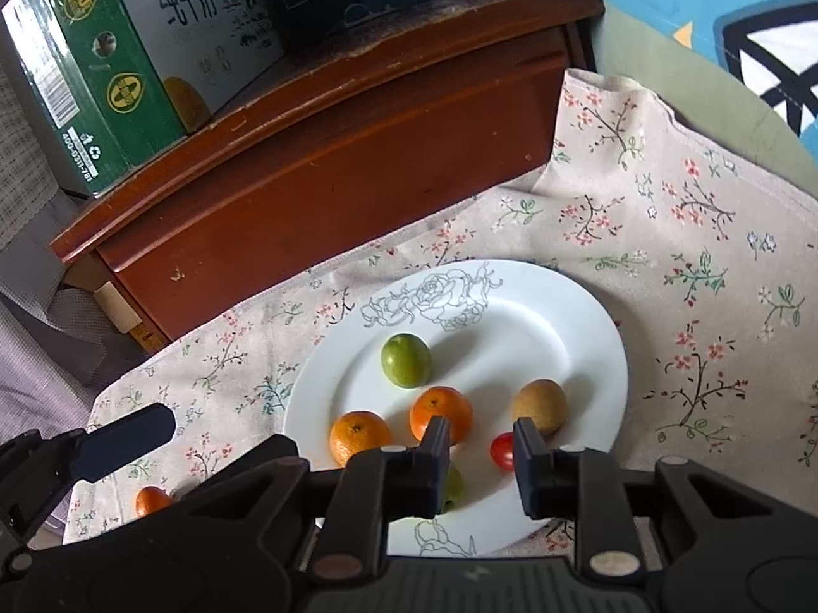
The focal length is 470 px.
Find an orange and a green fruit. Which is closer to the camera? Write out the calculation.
Orange: pixel (444, 401), depth: about 23.7 cm
Green fruit: pixel (406, 359), depth: about 26.4 cm
Compare the depths: 23.7 < 26.4
Closer to the camera: orange
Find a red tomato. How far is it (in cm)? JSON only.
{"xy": [500, 450], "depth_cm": 21.8}
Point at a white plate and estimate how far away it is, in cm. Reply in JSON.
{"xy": [500, 324], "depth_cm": 29.4}
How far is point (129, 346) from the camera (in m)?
0.53
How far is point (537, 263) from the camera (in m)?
0.33
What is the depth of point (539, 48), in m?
0.31
